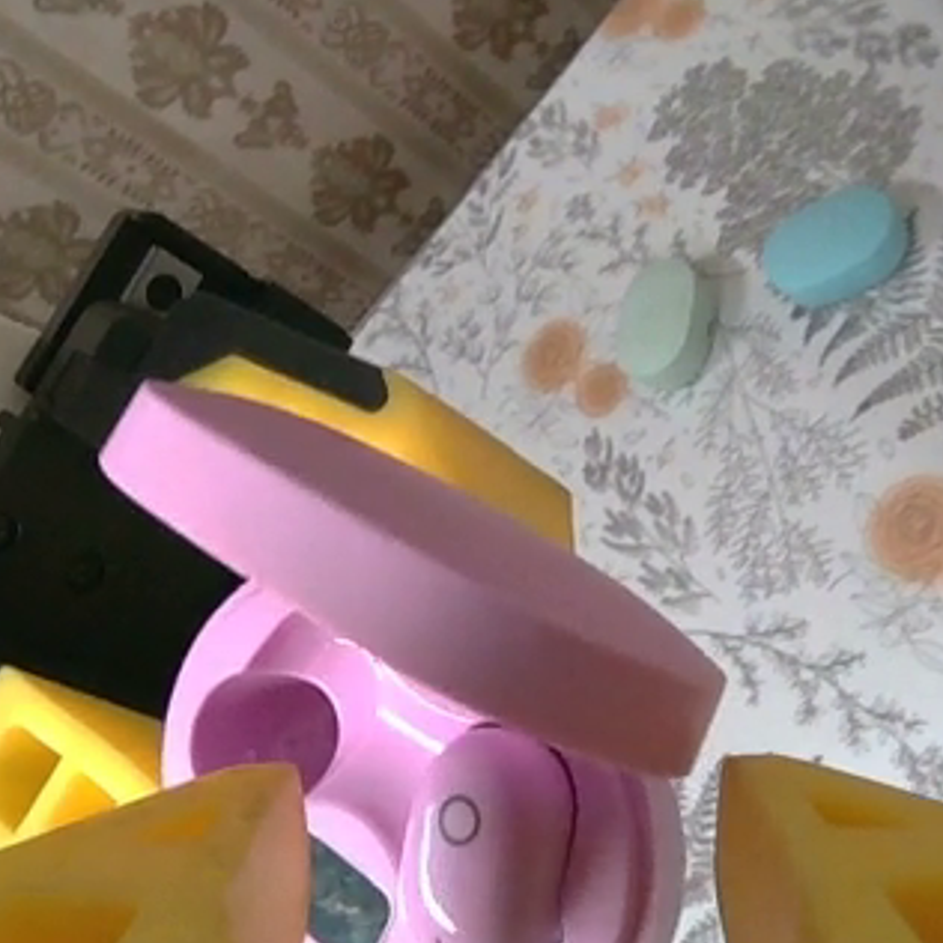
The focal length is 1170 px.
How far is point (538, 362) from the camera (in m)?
0.60
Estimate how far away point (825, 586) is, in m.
0.45
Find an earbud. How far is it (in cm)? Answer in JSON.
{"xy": [493, 816], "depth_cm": 10.1}
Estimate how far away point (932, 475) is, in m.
0.44
